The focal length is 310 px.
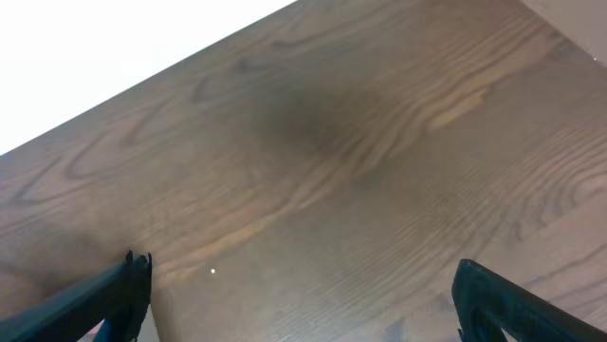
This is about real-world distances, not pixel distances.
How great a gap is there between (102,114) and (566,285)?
0.720m

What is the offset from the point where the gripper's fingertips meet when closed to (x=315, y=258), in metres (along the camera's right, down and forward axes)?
(0.019, 0.082, 0.311)

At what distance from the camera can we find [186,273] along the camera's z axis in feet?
1.375

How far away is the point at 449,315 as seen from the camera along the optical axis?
0.364m

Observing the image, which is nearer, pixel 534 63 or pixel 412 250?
pixel 412 250

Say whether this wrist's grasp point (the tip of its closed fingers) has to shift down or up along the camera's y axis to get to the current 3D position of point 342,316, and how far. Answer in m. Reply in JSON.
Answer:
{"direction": "down", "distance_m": 0.146}

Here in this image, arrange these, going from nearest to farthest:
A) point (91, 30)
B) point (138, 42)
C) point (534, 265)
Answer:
point (534, 265)
point (91, 30)
point (138, 42)

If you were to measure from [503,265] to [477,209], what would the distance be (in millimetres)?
73

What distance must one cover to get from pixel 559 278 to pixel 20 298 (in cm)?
71.2

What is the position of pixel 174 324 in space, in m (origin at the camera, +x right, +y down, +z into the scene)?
(-0.164, 0.201, 0.398)

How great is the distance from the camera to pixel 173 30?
1.668 feet

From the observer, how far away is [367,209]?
420 mm

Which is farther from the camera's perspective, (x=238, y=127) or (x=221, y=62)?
(x=221, y=62)

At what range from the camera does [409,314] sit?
0.369 metres

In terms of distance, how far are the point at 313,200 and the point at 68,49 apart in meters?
0.425

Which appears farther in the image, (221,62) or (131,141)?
(221,62)

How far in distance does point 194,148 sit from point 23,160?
1.009ft

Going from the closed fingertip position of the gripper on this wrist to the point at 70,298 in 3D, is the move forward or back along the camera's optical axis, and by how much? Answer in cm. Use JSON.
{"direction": "back", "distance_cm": 2.2}

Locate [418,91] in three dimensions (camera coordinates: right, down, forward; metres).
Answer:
(0.183, -0.121, 0.475)

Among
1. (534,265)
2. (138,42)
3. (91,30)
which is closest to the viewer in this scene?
(534,265)

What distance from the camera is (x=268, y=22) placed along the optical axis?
56.2 cm

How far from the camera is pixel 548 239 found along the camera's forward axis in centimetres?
37.9

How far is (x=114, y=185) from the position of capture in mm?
481

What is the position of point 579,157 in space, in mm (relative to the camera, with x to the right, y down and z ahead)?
(374, -17, 409)

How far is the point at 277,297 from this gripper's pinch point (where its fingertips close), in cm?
32.8

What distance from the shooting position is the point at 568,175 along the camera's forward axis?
1.321ft

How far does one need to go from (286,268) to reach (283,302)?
4.2 centimetres
